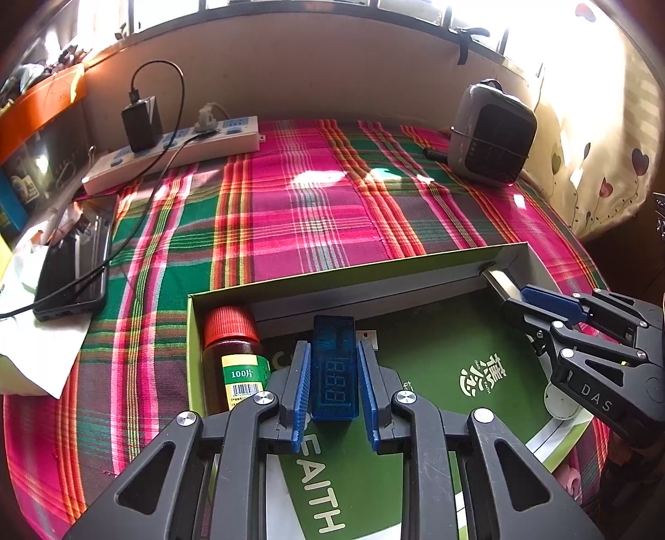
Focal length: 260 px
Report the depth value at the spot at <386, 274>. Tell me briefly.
About 13.7 centimeters from the camera.

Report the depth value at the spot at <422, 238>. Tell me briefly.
About 20.0 centimeters from the camera.

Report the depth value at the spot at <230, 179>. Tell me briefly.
About 22.4 centimeters from the camera.

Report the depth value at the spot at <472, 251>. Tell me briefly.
About 14.8 centimeters from the camera.

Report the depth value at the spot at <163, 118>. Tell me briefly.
About 30.3 centimeters from the camera.

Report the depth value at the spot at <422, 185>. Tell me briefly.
About 24.7 centimeters from the camera.

